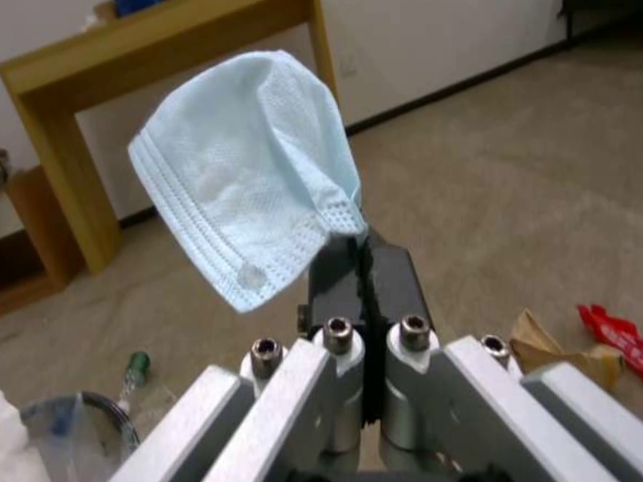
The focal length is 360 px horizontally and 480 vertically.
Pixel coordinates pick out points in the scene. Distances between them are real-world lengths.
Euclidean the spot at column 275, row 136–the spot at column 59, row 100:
2.19 meters
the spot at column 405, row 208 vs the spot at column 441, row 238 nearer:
The spot at column 441, row 238
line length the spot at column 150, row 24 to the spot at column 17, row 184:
0.83 meters
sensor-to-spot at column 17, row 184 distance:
1.62 meters
